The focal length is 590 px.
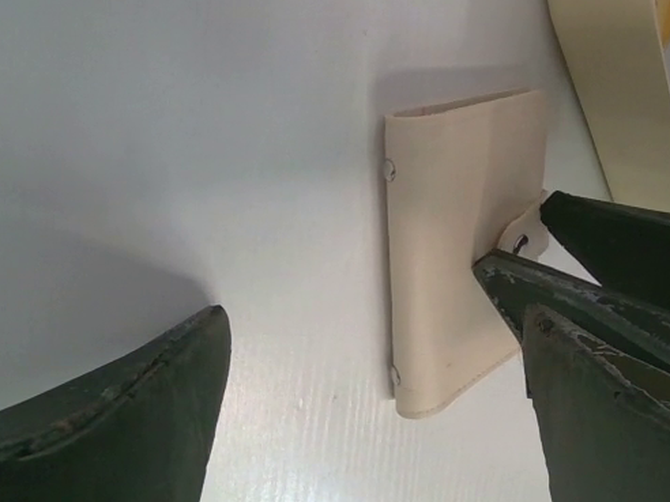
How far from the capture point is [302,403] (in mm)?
182

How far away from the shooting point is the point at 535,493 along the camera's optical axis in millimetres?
316

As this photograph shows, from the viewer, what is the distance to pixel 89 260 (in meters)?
0.129

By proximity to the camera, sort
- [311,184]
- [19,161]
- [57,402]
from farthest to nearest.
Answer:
[311,184], [19,161], [57,402]

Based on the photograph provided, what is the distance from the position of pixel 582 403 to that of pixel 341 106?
100mm

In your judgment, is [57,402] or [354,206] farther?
[354,206]

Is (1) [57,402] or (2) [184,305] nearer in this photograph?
(1) [57,402]

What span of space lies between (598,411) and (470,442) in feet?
0.561

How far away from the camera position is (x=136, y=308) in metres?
0.139

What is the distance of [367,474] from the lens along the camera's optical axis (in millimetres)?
212

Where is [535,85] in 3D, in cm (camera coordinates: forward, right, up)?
(21.8, 7.7, 6.4)

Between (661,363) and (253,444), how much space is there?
0.114 meters

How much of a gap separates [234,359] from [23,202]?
0.219ft

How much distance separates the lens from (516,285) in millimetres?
179

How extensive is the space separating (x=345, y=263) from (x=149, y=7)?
0.287 feet

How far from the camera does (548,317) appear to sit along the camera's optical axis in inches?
5.11

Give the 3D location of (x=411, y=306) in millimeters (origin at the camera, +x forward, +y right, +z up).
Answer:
(191, 25, -18)

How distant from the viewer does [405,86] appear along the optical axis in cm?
17.6

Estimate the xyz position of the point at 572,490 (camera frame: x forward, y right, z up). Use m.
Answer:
(0.109, 0.046, -0.046)

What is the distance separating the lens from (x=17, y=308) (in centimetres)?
12.3

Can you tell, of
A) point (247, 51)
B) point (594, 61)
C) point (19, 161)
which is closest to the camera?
point (19, 161)

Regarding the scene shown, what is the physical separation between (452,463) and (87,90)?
20.5 cm

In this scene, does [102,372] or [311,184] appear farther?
[311,184]
